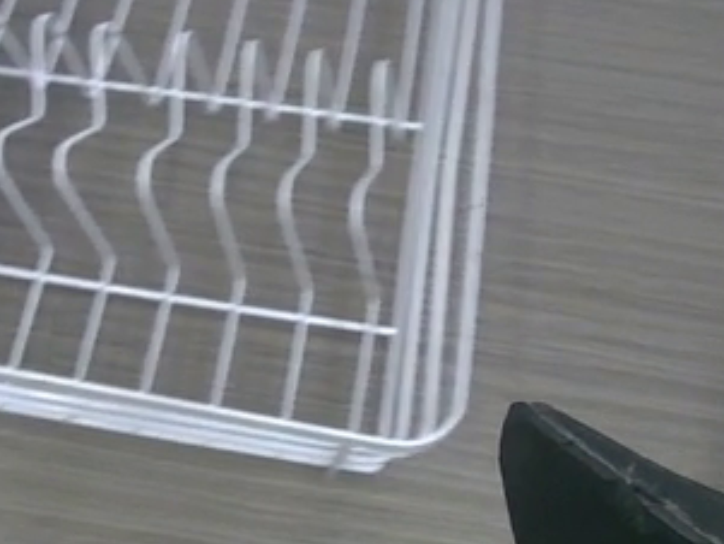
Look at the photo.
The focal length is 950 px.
What distance separates the spot at pixel (x=530, y=15) from the camera? Answer in mm. Roughly is fine. Number only. 532
What distance separates the rack at pixel (x=184, y=172) from the camera? Answer in mm. Roughly is fine. Number only. 465
What distance separates the spot at pixel (x=99, y=39) from the camera? Answer in mm. Roughly is fine. Number only. 486
What distance separates the spot at pixel (x=196, y=225) from the camera? Answer in mm. Roughly is fine. Number only. 453
What distance separates the spot at pixel (x=417, y=237) from the camera? Answer in mm. Roughly is fine. Number only. 460
What distance separates the spot at pixel (x=321, y=152) from the camera? Answer in mm. Roughly is fine. Number only. 478
distance from camera to the spot at pixel (x=323, y=330)? Answer in mm. Roughly is fine. Number only. 435
Roughly how far is the rack at pixel (x=184, y=172) from the spot at pixel (x=196, y=225) in the actual scene? Answer in mm. Roughly is fine. Number only. 31
